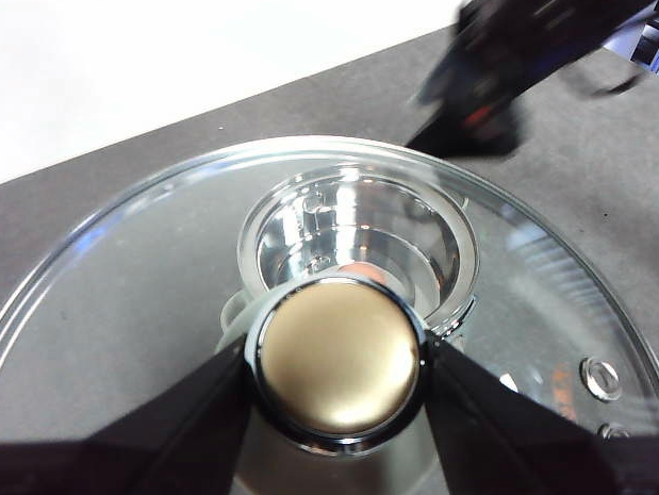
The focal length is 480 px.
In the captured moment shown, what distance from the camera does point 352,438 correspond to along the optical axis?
0.10 meters

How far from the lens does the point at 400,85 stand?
0.91 metres

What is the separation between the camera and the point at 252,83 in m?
0.89

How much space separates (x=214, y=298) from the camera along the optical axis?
0.61 meters

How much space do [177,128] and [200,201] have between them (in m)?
0.20

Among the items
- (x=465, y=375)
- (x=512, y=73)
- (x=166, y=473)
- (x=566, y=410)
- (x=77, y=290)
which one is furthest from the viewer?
(x=77, y=290)

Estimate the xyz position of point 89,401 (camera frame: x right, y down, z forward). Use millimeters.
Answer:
(-258, 167, 527)

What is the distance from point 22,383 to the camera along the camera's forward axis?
0.54m

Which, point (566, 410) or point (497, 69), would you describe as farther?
point (566, 410)

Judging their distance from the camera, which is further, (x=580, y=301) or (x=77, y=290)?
(x=77, y=290)

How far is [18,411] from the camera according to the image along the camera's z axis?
0.52m

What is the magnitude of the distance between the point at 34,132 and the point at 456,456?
0.82m

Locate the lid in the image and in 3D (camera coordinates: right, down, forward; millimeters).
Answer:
(147, 301), at (-228, 68, 611)

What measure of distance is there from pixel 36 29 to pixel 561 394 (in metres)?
0.78

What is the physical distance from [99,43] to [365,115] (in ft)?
1.39

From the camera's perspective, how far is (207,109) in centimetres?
86.9

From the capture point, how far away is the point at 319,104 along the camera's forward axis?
0.87 m

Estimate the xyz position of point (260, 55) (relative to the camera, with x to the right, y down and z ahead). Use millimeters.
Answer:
(-121, -337, 856)
